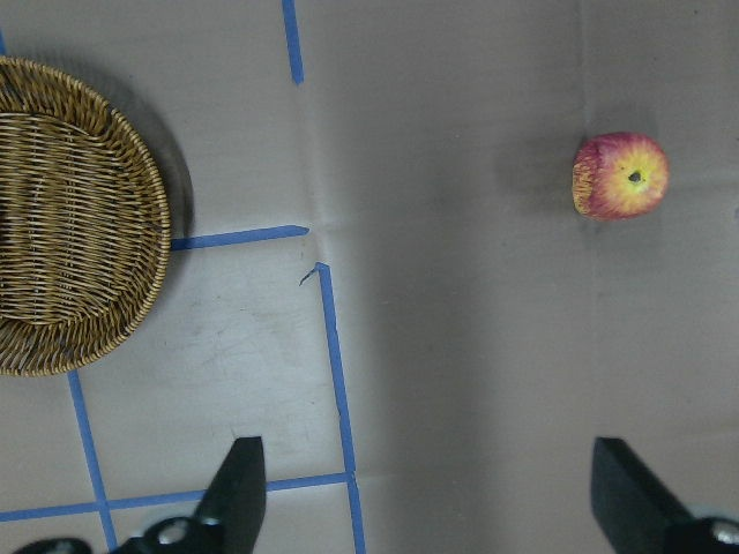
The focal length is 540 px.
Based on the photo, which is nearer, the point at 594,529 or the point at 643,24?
the point at 643,24

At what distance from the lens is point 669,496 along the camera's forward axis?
108mm

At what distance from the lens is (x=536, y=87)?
0.445 metres

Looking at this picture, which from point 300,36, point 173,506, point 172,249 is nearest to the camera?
point 300,36

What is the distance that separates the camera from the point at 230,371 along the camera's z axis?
487mm

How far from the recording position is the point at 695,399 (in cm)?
50.8

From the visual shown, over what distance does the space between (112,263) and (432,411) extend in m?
0.310

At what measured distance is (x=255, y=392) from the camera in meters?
0.491

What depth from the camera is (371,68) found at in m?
0.439

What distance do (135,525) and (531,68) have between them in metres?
0.549

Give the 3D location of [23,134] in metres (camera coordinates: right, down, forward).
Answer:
(-0.290, -0.116, 0.439)

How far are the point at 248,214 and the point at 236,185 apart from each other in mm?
26

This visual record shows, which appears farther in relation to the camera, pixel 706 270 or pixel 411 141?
pixel 706 270

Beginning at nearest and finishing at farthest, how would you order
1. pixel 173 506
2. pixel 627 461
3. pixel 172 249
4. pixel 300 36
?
pixel 627 461 < pixel 300 36 < pixel 172 249 < pixel 173 506

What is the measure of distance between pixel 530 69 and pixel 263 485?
40.8 centimetres

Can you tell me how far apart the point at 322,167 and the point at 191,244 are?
13.1cm

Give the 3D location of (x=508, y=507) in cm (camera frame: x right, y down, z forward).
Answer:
(12.6, 22.5, 52.4)

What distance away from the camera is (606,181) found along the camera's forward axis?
404 mm

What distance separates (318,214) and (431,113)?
0.414 ft

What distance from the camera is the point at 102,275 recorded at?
46.0cm

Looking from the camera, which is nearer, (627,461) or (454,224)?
(627,461)

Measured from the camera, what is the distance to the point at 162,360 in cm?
48.3

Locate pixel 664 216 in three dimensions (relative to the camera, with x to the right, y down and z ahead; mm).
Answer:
(249, -52, 471)
